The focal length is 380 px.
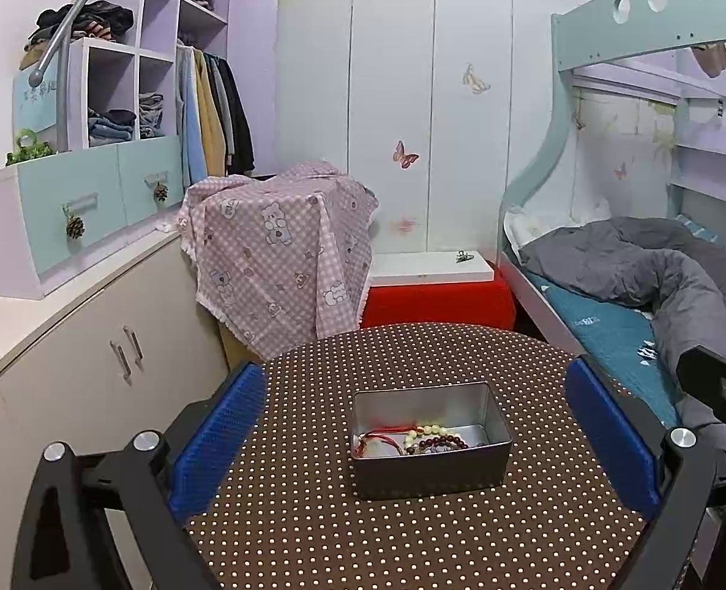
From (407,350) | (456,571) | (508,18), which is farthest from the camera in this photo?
(508,18)

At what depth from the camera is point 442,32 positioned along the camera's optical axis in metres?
1.418

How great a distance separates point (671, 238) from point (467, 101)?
1147 mm

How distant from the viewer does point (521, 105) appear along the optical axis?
1.539 meters

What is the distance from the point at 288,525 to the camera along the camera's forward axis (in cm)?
29.8

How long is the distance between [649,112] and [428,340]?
2.010m

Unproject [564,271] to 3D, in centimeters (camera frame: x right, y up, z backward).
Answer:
(77.9, 7.9, -132.2)

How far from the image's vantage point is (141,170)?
942 mm

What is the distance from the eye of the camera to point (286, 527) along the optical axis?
29.5 centimetres

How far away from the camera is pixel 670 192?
1628 mm

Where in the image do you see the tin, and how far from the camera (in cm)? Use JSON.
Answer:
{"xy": [430, 467], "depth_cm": 30.1}

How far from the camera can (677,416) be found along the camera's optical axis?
0.616 meters

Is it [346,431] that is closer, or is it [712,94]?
[346,431]

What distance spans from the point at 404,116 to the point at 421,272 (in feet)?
2.388

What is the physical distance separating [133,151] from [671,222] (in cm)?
221.4

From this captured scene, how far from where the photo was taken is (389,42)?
1.454 metres

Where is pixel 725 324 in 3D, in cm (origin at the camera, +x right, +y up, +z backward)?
(92.9, -11.1, -64.4)

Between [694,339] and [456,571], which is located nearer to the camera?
[456,571]
